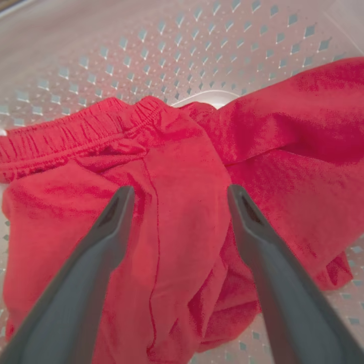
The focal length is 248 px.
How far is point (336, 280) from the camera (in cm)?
16.3
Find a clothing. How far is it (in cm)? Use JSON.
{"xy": [270, 146], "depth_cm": 16.1}
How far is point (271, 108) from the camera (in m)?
0.158
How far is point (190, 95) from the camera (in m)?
0.228
